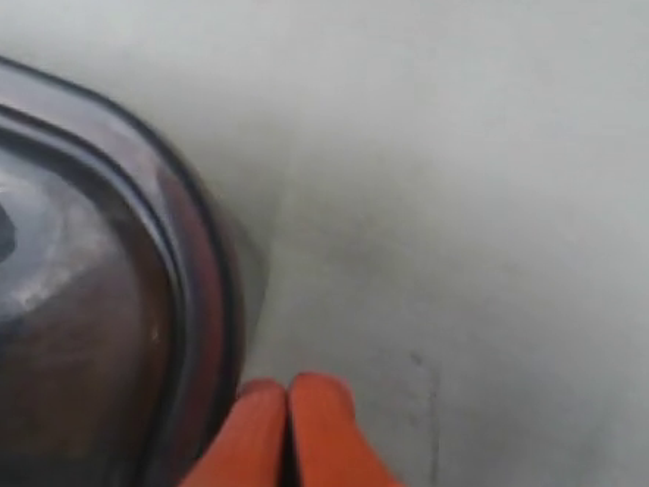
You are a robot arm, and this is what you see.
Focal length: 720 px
- Say the depth of the surface at (405, 13). Answer in inches. Answer in JSON.
- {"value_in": 7.3}
- Say the depth of the surface at (410, 449). Answer in inches. Answer in JSON.
- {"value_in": 7.3}
- Say the depth of the surface at (529, 113). Answer in inches. Answer in JSON.
- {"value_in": 7.1}
